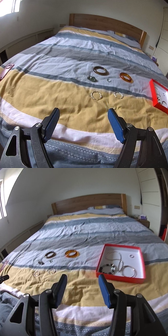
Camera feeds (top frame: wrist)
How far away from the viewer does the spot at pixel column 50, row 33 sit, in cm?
165.7 cm
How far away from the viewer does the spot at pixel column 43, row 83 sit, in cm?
30.2 cm
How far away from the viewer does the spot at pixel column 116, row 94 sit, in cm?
30.8 cm
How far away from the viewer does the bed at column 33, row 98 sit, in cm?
24.7 cm
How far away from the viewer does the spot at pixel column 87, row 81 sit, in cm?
33.9 cm
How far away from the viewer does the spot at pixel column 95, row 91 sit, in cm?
30.3 cm
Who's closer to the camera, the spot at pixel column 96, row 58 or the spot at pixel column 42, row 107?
the spot at pixel column 42, row 107
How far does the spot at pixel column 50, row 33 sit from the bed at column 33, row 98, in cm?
207.9 cm
